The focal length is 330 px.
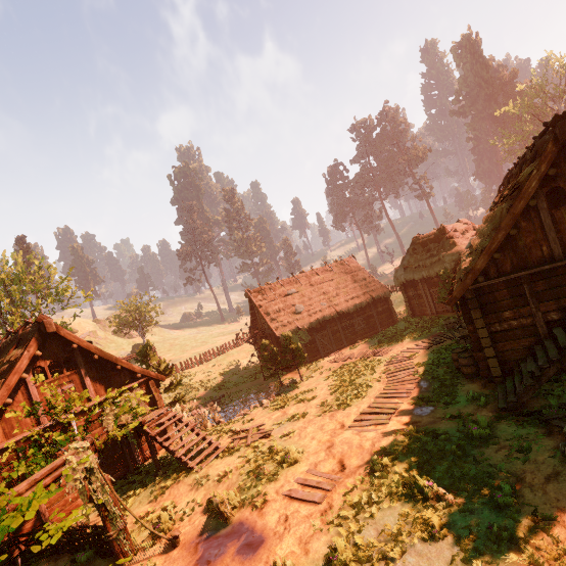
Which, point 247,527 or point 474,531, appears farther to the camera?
point 247,527

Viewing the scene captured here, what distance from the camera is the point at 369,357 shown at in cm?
2263

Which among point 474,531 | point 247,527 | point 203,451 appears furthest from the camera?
point 203,451

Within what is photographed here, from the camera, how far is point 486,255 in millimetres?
11377

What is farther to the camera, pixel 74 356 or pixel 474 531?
pixel 74 356

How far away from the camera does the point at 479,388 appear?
1190 centimetres

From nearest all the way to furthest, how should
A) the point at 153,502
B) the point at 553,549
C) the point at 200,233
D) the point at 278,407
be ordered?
the point at 553,549, the point at 153,502, the point at 278,407, the point at 200,233

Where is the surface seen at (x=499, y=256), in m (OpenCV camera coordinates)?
(7.41, -0.87, 11.20)

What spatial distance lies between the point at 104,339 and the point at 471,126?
88.4m

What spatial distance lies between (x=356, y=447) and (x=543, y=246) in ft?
30.2

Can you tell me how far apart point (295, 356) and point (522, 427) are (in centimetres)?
1553

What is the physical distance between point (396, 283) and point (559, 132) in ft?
61.7

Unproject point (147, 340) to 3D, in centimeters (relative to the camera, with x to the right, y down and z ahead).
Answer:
(-870, 375, 2097)

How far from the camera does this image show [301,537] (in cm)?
753

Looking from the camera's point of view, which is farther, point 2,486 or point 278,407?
point 278,407

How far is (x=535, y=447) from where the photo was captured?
24.5 ft

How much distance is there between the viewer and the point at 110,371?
1627 cm

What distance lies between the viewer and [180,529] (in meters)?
9.62

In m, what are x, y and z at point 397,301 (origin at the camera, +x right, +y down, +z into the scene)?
(14.77, 2.50, 41.81)

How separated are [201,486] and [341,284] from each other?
23.6m

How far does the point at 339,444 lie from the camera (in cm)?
1099

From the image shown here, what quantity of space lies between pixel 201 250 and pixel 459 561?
3072 inches

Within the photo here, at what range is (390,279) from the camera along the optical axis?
63.9 metres
